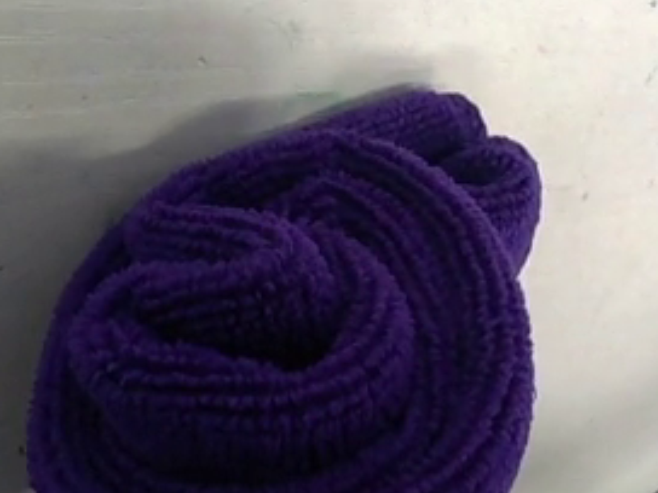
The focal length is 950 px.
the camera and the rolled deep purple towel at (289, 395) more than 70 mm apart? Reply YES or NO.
YES
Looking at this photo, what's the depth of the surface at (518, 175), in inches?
6.0 in
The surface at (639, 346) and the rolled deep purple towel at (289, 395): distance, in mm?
259 mm
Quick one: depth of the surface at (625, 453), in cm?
38.7 cm
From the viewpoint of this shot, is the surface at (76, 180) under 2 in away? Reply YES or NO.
NO
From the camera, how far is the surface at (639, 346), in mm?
325 mm
